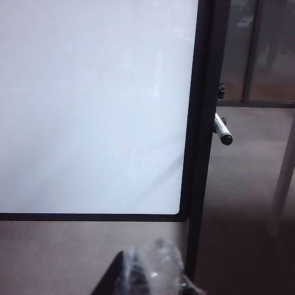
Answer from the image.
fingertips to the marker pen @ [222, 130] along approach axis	29.5 centimeters
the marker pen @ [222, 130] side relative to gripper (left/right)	Right
